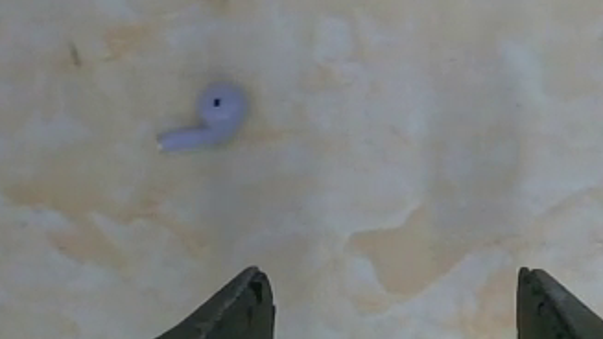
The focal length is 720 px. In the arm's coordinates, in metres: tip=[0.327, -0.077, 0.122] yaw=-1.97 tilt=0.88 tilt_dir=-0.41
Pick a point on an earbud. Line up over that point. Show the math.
Earbud: pixel (222, 104)
Going straight down, the gripper lands at: (399, 254)
Offset right in the picture ~ -0.060 m
Offset up in the picture ~ 0.053 m
Picture right, in the arm's axes = (cos(yaw), sin(yaw)) = (cos(-1.97), sin(-1.97)) = (-0.389, -0.921)
Picture up, in the arm's axes = (-sin(yaw), cos(yaw)) = (0.921, -0.389)
Move = offset right * picture right + offset up * picture up = -0.060 * (-0.389, -0.921) + 0.053 * (0.921, -0.389) = (0.072, 0.035) m
New position = tip + move = (0.327, -0.077) + (0.072, 0.035) = (0.399, -0.042) m
Distance to move = sqrt(0.072**2 + 0.035**2) = 0.080 m
Already lined up (within 0.02 m)? 0.080 >= 0.02, so no
